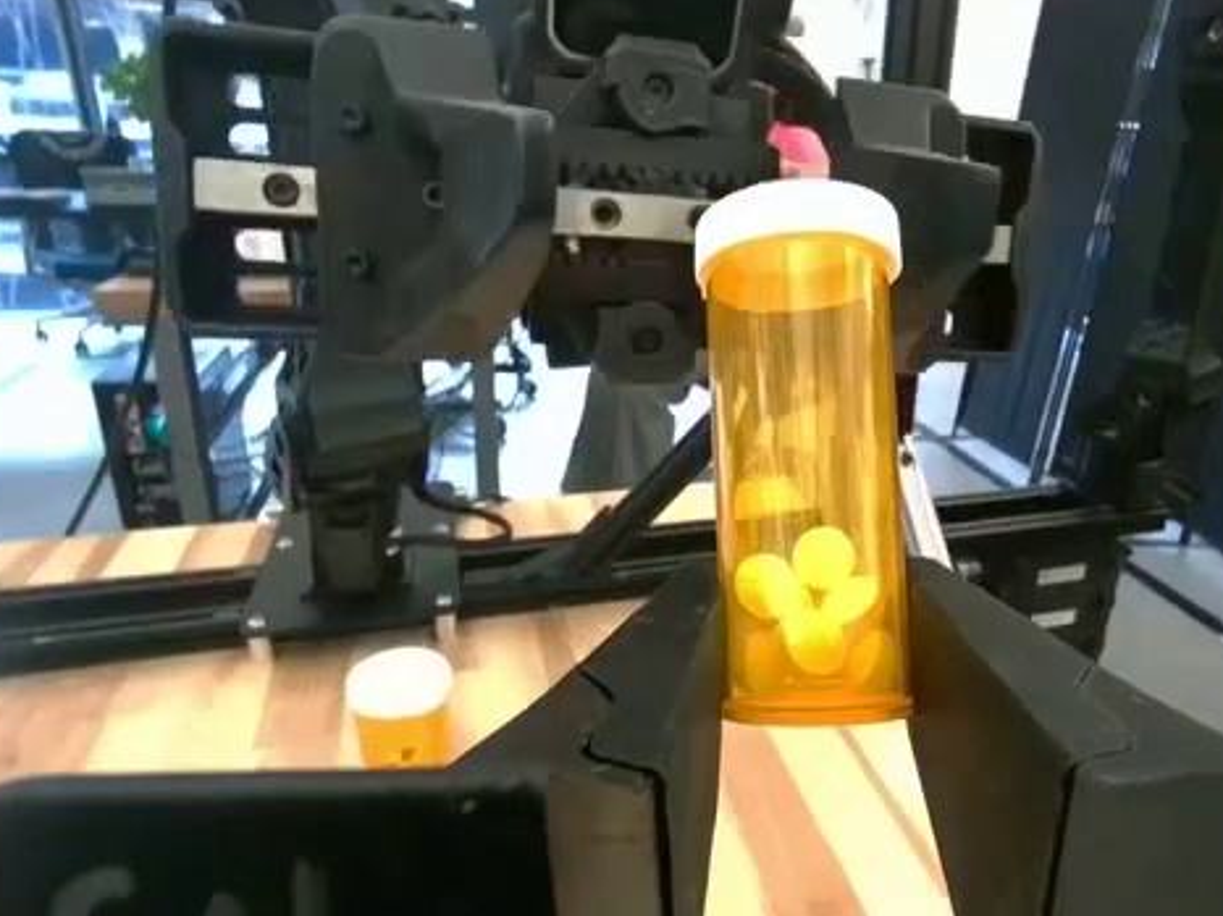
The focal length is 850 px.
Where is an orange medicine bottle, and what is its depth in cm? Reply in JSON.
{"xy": [796, 237], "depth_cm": 9.7}
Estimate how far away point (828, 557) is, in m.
0.09
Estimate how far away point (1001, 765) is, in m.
0.07
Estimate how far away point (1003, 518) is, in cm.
69.6
